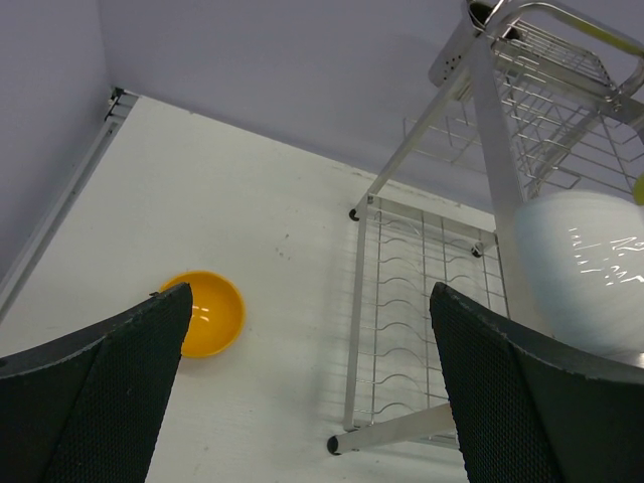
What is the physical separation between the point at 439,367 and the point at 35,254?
0.57 meters

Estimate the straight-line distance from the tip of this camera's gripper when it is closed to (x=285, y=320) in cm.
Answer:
43.3

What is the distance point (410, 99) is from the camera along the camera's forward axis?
0.66 meters

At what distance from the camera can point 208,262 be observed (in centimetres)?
57.6

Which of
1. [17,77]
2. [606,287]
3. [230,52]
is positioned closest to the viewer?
[606,287]

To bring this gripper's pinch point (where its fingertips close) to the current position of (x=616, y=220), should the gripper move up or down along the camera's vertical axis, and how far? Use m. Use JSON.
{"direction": "up", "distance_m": 0.038}

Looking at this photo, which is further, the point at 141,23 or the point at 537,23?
the point at 141,23

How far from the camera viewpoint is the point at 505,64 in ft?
1.47

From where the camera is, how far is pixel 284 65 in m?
0.63

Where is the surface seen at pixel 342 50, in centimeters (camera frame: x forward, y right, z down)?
(59.8, 2.2, -29.7)

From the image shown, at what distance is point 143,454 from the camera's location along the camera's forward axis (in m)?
0.11

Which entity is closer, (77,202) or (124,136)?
(77,202)

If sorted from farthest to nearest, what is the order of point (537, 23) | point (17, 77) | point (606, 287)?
1. point (537, 23)
2. point (17, 77)
3. point (606, 287)

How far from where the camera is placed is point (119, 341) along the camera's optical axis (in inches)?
3.85

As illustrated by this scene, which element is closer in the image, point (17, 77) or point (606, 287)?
point (606, 287)

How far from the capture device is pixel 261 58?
621 millimetres

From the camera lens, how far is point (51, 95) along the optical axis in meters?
0.51

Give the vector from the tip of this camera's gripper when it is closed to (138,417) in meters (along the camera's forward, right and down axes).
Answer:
(-0.040, -0.045, 0.023)

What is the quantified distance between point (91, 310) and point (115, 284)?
4.3 cm

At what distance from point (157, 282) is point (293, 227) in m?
0.23

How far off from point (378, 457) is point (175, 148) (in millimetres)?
568

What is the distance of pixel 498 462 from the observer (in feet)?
0.30

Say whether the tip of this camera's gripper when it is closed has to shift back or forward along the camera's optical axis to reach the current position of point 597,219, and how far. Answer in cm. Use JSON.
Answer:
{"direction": "forward", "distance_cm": 7.6}

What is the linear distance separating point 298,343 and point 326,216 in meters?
0.24

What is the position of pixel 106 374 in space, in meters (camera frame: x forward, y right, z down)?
(0.092, -0.052, 0.031)

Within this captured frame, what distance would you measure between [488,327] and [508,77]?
0.45 meters

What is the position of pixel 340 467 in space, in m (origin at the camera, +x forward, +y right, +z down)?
(0.494, 0.016, 0.282)
